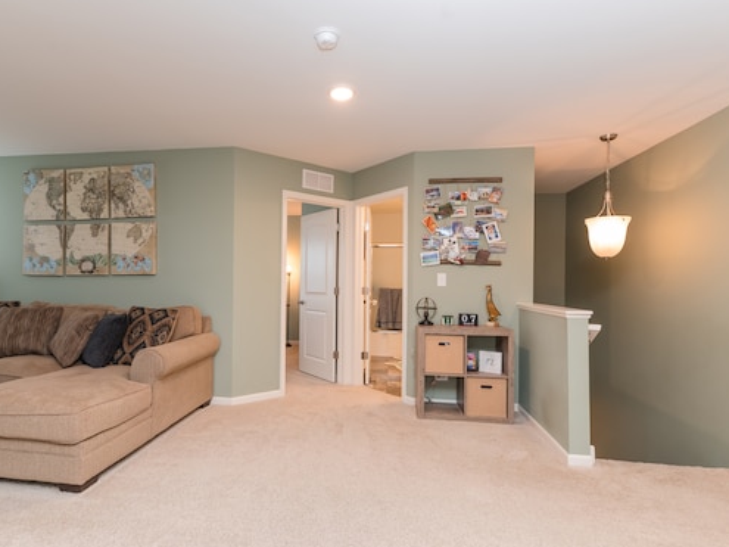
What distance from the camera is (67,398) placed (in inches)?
84.2

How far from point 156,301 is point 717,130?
455 centimetres

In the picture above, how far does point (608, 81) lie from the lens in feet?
8.99

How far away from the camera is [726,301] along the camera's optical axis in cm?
317

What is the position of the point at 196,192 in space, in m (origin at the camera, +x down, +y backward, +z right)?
(-0.74, -3.85, -1.54)

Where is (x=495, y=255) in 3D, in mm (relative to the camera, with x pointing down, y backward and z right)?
(-153, -3967, 1138)

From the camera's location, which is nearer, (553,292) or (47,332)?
(47,332)

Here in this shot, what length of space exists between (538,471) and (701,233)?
2180mm

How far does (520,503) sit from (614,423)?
117 inches

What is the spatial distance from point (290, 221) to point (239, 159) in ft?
12.1

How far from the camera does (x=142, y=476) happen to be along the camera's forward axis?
7.46 ft

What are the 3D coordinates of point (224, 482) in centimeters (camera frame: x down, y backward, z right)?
(112, -225, -76)

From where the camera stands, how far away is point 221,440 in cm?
287

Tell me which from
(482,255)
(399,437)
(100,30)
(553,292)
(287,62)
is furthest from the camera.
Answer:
(553,292)

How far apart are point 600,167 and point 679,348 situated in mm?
1979

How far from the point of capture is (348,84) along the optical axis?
105 inches

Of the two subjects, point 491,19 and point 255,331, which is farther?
point 255,331

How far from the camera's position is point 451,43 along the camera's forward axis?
7.43 feet

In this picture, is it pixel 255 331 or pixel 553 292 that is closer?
pixel 255 331

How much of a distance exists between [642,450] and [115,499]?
4.25 meters

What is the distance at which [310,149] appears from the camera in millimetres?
3924

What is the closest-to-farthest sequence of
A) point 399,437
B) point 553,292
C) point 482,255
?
point 399,437 < point 482,255 < point 553,292

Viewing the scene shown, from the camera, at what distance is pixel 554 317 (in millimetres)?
3132
